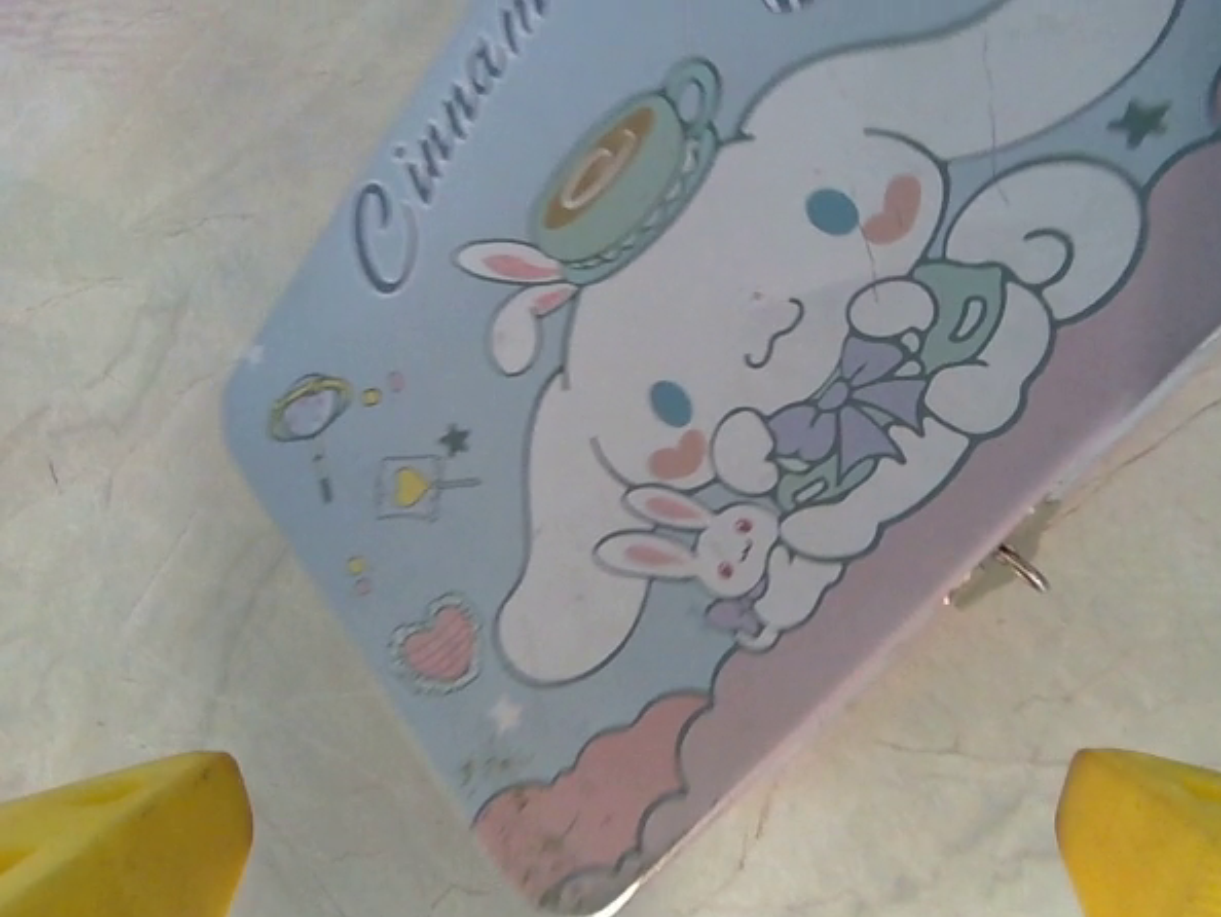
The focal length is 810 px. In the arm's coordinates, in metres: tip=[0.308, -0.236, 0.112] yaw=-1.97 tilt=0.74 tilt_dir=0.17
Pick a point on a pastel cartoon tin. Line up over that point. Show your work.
Pastel cartoon tin: at (761, 387)
Going straight down, the gripper lands at: (718, 767)
Gap right in the picture ≈ 0.008 m
Gap up in the picture ≈ 0.052 m
Picture right, in the arm's axes = (cos(yaw), sin(yaw)) = (cos(-1.97), sin(-1.97)) = (-0.389, -0.921)
Picture up, in the arm's axes = (-sin(yaw), cos(yaw)) = (0.921, -0.389)
Move = gap right * picture right + gap up * picture up = 0.008 * (-0.389, -0.921) + 0.052 * (0.921, -0.389) = (0.045, -0.028) m
New position = tip + move = (0.308, -0.236) + (0.045, -0.028) = (0.353, -0.264) m
Distance to move = sqrt(0.045^2 + (-0.028)^2) = 0.053 m
Lined up to begin with (within 0.02 m)? 0.053 >= 0.02, so no
